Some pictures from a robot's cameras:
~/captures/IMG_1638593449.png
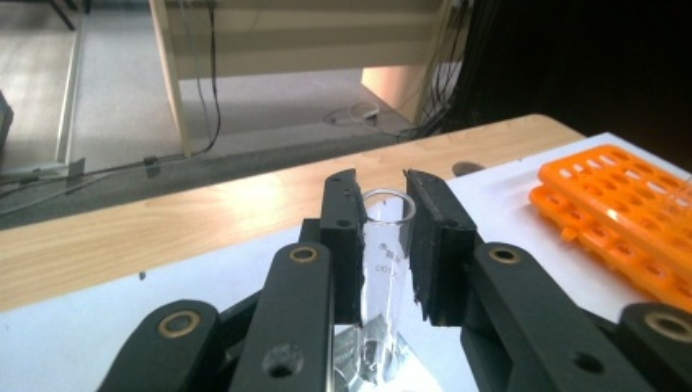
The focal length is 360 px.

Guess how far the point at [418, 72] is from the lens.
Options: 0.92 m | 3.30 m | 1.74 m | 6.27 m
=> 1.74 m
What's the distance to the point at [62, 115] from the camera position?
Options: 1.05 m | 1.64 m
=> 1.64 m
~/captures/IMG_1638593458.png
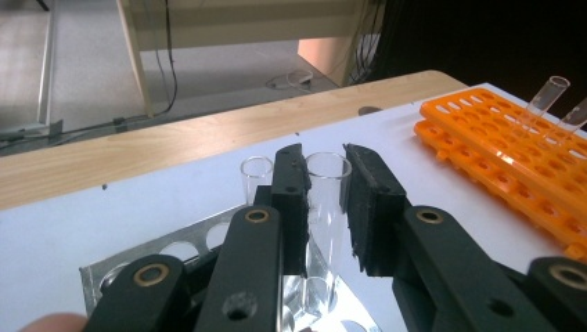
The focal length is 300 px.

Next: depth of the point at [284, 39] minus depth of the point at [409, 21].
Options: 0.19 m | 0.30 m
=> 0.30 m
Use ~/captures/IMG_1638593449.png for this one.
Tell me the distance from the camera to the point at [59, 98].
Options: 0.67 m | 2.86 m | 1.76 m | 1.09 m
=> 1.76 m
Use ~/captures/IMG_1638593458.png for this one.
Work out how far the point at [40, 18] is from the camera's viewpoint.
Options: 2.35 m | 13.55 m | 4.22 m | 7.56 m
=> 2.35 m
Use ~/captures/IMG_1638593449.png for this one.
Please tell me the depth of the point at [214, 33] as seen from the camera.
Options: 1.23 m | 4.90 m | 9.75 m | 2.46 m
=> 1.23 m
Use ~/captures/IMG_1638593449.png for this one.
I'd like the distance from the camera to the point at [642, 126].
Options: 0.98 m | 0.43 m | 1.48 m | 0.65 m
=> 0.98 m
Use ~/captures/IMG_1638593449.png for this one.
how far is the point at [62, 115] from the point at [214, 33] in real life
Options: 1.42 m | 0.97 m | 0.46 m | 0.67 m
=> 0.97 m
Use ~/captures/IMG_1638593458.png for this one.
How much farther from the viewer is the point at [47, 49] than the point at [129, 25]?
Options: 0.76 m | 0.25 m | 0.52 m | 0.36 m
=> 0.76 m
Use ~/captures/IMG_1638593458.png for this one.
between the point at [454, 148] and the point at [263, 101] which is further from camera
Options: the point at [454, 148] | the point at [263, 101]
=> the point at [263, 101]
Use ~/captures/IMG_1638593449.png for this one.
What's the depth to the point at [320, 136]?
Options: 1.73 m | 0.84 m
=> 1.73 m
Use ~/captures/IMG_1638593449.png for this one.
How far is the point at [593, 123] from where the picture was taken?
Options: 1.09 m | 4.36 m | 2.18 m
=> 1.09 m
